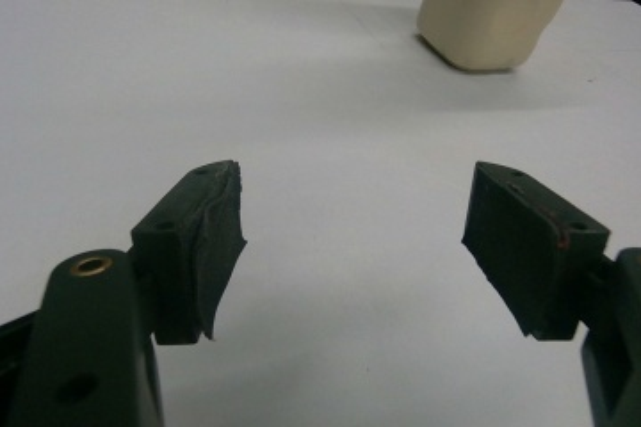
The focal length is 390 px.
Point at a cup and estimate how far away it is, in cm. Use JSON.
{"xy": [488, 31], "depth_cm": 27.7}
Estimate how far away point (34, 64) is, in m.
0.20
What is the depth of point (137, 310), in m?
0.06
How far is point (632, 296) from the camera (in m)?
0.07
